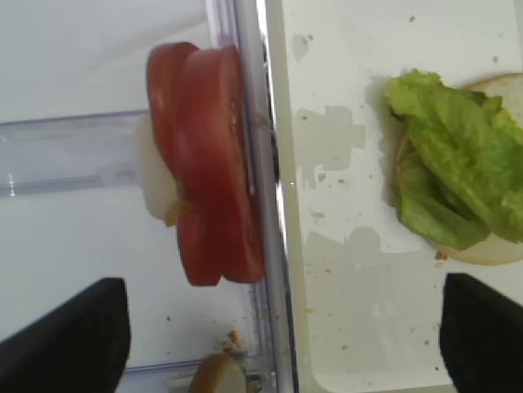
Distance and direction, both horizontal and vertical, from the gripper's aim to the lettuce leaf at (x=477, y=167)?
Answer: right by 7.6 cm, up by 1.7 cm
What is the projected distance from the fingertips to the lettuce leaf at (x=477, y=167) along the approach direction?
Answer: 6.9 cm
